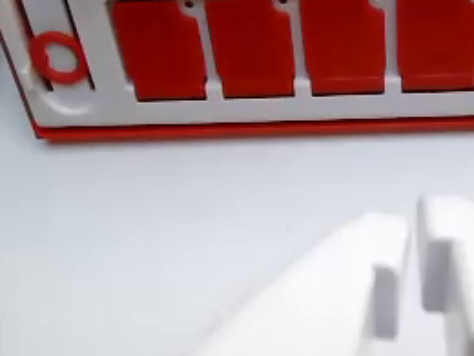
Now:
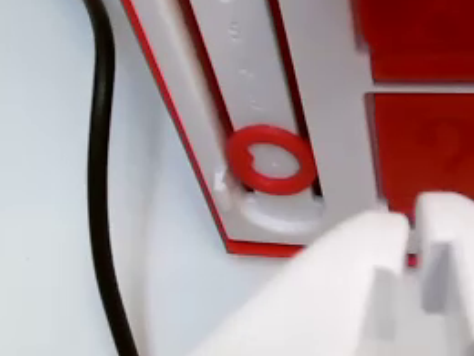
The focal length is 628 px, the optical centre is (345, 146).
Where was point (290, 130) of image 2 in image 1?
[68, 33]
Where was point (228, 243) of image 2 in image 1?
[37, 129]
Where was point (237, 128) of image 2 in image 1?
[36, 35]
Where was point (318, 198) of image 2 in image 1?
[91, 85]
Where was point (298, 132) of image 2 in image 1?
[72, 34]
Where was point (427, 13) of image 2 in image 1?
out of view
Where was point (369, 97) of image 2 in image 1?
[108, 4]
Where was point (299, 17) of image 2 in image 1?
out of view
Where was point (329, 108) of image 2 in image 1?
[87, 14]
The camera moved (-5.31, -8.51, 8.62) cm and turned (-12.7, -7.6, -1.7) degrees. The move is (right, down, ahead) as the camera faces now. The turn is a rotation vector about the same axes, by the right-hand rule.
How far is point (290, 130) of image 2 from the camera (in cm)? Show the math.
In image 1: (68, 33)
Lens distortion: small
Corrected for the turn = (68, 33) rotated by (12.7, 7.6, 1.7) degrees = (153, -117)
Shift in y = -117 - 130 = -247 px
Pixels from centre = -117 - 146 = -263 px
Depth = (focal length × move down - pixels from centre × move ahead) / shift = (628 × (-8.51) - (-263) × 8.62) / (-247) = (-5344.28 - (-2267.06)) / (-247) = -3077.22 / (-247) = 12.5 cm
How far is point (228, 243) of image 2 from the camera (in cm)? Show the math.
In image 1: (37, 129)
Lens distortion: small
Corrected for the turn = (37, 129) rotated by (12.7, 7.6, 1.7) degrees = (130, -17)
Shift in y = -17 - 243 = -260 px
Pixels from centre = -17 - 146 = -163 px
Depth = (focal length × move down - pixels from centre × move ahead) / shift = (628 × (-8.51) - (-163) × 8.62) / (-260) = (-5344.28 - (-1405.06)) / (-260) = -3939.22 / (-260) = 15.2 cm
